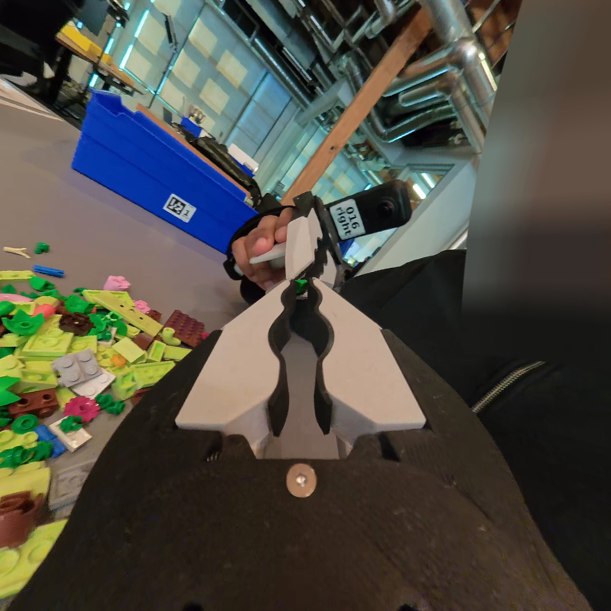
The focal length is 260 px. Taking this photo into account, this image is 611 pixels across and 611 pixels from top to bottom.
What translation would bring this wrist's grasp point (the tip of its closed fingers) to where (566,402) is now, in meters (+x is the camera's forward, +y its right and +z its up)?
(0.050, 0.206, -0.091)

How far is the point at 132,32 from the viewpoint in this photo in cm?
493.0

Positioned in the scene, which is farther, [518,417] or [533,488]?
[518,417]

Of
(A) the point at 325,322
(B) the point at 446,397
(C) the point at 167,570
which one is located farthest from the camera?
(A) the point at 325,322

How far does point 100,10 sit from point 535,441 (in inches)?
249.11

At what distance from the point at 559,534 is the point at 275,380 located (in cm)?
22.5

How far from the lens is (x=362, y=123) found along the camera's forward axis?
152.82 inches

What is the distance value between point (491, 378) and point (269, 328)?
0.25 meters

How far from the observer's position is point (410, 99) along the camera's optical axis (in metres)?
2.67

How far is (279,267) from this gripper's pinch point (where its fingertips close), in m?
0.12

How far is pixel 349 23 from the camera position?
9.871 feet

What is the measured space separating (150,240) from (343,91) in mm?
4470

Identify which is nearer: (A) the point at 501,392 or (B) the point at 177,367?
(B) the point at 177,367

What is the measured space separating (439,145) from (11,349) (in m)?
4.28

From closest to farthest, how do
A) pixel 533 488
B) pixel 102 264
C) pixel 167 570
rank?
pixel 167 570
pixel 533 488
pixel 102 264

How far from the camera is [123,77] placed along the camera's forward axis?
3241 mm

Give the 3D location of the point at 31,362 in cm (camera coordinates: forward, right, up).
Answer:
(12.9, -13.8, -2.9)

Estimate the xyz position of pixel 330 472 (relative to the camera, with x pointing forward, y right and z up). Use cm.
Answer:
(5.1, 0.5, -3.3)

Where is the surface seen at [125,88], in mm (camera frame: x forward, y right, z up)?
(3482, -2440, 2950)

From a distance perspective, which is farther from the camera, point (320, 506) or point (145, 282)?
point (145, 282)

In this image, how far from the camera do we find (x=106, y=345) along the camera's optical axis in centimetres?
16.1

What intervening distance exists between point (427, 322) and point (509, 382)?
0.10 metres

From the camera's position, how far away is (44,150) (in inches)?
13.15

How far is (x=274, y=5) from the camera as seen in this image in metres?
3.81

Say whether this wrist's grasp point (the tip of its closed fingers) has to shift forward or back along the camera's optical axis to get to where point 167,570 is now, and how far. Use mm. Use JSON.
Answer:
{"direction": "back", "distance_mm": 113}

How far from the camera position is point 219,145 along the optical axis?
1.60m

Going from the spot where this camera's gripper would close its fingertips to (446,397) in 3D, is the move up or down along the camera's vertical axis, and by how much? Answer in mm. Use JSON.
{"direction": "down", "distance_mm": 40}
